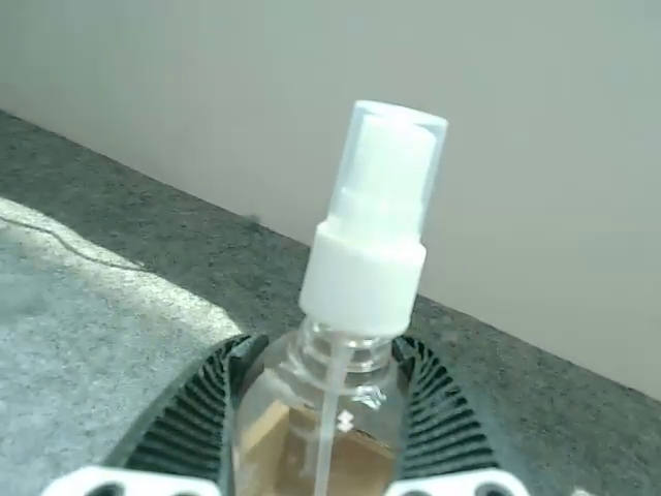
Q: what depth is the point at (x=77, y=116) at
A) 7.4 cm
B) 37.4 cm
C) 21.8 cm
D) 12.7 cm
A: B) 37.4 cm
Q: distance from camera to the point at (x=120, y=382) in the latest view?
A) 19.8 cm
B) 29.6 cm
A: A) 19.8 cm
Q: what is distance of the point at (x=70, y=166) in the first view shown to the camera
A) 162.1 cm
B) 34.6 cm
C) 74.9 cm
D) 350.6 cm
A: B) 34.6 cm
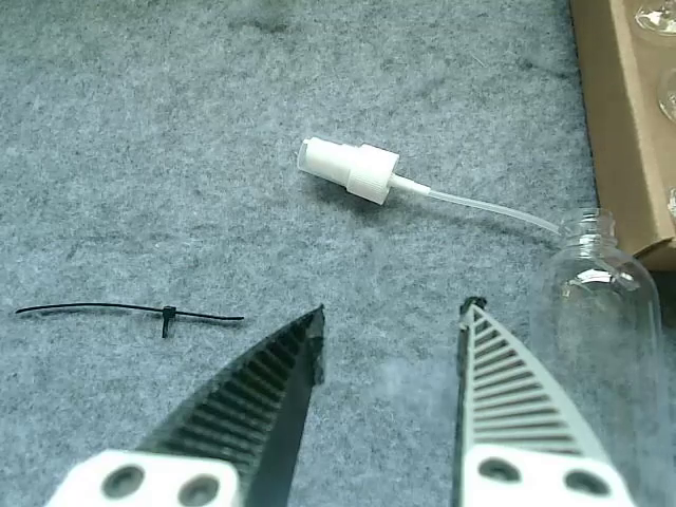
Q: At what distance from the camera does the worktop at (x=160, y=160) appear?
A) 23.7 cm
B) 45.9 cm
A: A) 23.7 cm
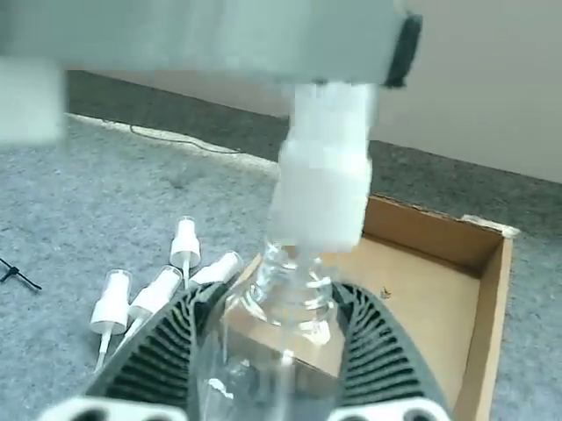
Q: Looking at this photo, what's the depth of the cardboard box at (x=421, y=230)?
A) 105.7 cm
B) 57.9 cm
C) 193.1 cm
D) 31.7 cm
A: D) 31.7 cm
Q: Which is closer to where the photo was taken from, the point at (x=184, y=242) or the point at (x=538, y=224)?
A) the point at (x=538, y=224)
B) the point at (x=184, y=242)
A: B) the point at (x=184, y=242)
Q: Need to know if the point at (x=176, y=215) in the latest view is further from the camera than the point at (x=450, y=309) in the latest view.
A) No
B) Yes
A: B) Yes
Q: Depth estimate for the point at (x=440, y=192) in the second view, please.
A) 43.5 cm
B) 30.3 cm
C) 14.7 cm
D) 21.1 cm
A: D) 21.1 cm
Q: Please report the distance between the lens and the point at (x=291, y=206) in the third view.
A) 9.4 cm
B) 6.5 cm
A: A) 9.4 cm
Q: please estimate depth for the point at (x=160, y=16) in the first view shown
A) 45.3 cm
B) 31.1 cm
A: B) 31.1 cm
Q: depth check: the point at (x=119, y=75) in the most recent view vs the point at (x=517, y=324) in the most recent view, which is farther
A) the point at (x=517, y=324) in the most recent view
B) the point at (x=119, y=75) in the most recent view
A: B) the point at (x=119, y=75) in the most recent view
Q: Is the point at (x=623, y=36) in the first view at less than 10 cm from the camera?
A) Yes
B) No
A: B) No
